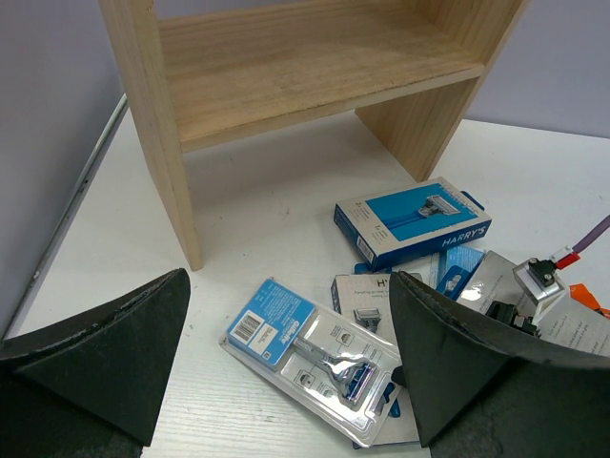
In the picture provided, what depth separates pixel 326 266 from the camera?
50.8 cm

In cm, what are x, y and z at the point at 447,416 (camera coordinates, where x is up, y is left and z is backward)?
(-4.4, -3.5, -9.0)

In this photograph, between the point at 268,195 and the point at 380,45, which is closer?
the point at 380,45

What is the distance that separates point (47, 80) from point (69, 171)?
0.424ft

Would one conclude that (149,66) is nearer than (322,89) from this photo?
Yes

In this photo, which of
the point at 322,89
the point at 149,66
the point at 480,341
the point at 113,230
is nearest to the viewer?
the point at 480,341

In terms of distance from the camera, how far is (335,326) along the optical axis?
425 mm

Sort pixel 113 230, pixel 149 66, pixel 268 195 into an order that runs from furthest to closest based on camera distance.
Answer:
pixel 268 195
pixel 113 230
pixel 149 66

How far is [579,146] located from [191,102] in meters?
0.763

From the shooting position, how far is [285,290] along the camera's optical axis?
0.437m

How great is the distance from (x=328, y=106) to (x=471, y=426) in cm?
33.3

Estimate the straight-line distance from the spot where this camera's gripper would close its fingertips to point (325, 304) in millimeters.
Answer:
335

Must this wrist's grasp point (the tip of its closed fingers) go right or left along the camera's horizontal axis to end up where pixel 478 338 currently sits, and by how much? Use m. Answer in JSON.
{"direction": "right", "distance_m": 0.043}

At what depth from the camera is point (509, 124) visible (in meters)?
0.751

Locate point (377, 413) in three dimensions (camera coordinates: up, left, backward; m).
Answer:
(-0.182, -0.076, -0.376)

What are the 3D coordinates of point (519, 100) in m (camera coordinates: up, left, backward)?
(0.253, -0.415, -0.708)

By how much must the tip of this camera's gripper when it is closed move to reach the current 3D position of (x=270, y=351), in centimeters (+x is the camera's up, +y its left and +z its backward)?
(-10.8, 3.0, -24.9)

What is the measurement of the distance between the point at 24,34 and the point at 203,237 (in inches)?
12.24

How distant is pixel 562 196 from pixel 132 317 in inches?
29.23

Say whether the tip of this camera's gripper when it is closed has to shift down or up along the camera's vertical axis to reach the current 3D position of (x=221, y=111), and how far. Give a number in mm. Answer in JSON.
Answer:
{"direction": "up", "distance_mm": 128}

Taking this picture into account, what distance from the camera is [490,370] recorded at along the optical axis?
70mm

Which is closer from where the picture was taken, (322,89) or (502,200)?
(322,89)

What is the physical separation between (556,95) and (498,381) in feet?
2.685

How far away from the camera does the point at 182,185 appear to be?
0.352 m

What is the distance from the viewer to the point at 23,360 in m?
0.062

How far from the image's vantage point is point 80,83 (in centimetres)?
55.7

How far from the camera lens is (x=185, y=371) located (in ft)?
1.345
